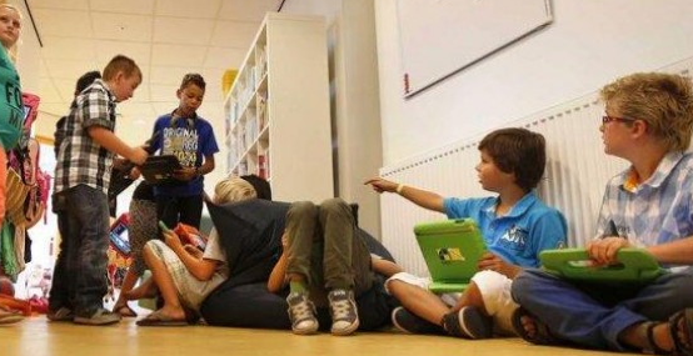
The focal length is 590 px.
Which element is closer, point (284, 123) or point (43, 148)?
point (284, 123)

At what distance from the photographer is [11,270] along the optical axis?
255 cm

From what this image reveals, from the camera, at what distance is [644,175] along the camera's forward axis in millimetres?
1435

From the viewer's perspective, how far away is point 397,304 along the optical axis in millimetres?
1902

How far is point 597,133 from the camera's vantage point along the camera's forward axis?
1.77 m

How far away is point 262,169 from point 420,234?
2.51 meters

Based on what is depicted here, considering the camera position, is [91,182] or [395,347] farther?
[91,182]

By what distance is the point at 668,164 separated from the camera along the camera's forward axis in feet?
4.47

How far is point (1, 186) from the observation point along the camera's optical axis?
2077 mm

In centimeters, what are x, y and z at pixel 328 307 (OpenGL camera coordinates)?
(-6, -42, -188)

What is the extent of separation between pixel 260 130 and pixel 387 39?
126 cm

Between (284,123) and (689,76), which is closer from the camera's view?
(689,76)

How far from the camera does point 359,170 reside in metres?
3.38

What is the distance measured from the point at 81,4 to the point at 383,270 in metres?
3.85

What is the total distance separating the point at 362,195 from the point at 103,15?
3.04 meters

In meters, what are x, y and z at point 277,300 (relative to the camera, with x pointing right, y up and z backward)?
(-0.23, -0.41, -1.99)

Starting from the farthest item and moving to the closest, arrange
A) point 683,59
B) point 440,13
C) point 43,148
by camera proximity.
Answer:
point 43,148
point 440,13
point 683,59

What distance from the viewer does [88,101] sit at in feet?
7.42

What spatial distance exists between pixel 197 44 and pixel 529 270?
485cm

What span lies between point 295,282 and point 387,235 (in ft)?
3.97

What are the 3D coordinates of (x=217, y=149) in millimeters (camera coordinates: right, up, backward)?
(-706, 157, -3226)

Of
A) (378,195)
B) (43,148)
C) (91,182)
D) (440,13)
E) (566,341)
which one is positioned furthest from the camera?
(43,148)

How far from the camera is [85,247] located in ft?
7.02
